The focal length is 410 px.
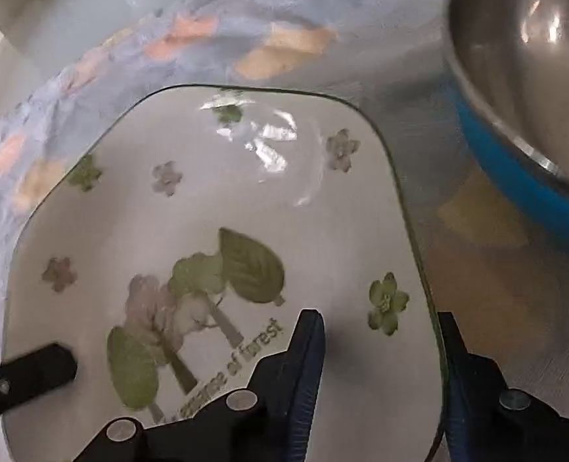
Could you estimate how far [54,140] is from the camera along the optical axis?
0.851ft

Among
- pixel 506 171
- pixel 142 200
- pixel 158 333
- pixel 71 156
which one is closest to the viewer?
pixel 506 171

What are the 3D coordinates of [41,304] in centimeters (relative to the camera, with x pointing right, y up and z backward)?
(-11.8, -3.5, -16.6)

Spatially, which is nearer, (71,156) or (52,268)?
(52,268)

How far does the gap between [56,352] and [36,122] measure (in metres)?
0.221

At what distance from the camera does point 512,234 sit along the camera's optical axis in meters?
0.123

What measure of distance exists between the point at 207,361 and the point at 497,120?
0.123 metres

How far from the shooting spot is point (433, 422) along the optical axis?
81mm

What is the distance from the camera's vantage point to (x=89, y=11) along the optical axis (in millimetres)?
367

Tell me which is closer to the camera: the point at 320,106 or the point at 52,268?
the point at 320,106

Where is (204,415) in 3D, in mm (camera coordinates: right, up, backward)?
(-18, -37, -76)

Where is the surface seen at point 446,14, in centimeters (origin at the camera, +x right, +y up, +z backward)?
(4.2, 6.0, -9.3)

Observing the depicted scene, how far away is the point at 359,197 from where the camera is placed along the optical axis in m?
0.122

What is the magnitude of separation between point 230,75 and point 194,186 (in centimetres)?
7.5

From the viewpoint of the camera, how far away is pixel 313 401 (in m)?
0.095

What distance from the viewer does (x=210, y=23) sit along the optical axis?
0.806 ft

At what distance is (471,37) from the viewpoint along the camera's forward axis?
0.313 feet

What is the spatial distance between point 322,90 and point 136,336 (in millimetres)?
137

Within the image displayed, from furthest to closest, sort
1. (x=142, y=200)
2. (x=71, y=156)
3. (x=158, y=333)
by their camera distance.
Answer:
(x=71, y=156) > (x=142, y=200) > (x=158, y=333)

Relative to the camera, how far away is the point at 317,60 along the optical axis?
7.55 inches

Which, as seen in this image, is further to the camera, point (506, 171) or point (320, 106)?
point (320, 106)

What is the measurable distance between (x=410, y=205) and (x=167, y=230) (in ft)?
0.339

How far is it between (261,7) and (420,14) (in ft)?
0.345
